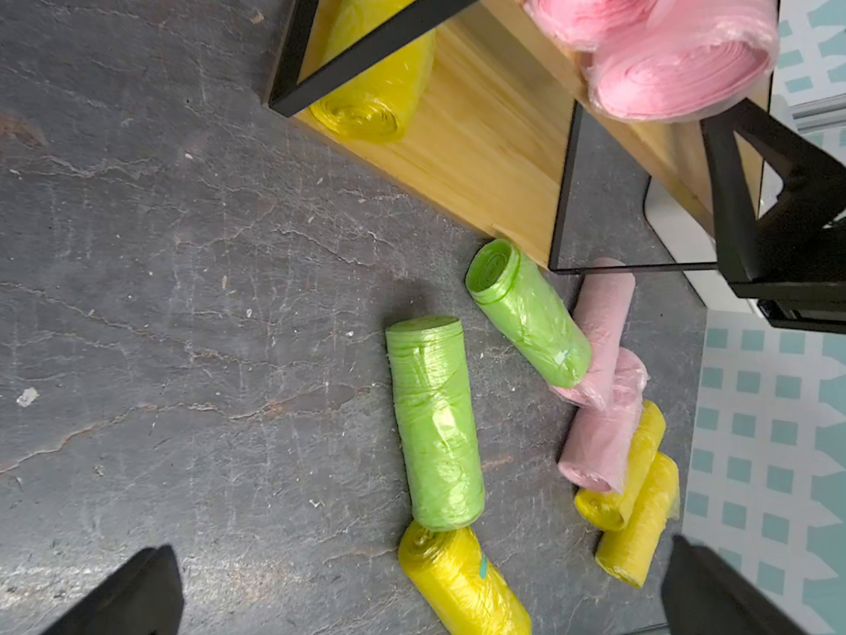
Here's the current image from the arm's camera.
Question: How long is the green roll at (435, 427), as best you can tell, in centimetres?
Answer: roughly 13.6 centimetres

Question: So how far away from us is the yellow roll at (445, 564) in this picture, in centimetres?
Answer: roughly 33.4 centimetres

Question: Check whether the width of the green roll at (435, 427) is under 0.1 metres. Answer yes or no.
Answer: yes

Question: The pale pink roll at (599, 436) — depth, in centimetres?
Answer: roughly 46.7 centimetres

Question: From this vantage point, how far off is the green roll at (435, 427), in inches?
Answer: roughly 13.0 inches

